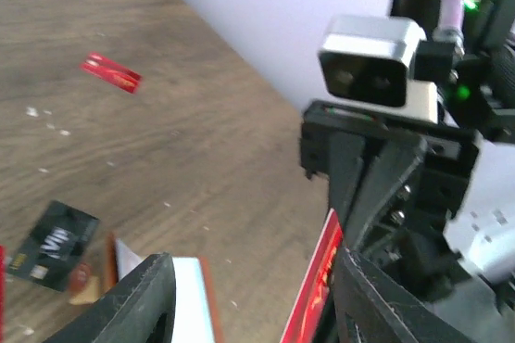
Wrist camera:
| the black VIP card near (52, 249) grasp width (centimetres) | 5.3 |
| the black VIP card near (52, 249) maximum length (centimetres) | 8.0 |
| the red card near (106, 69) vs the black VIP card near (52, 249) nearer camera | black VIP card |
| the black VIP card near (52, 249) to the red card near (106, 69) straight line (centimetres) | 30.2 |
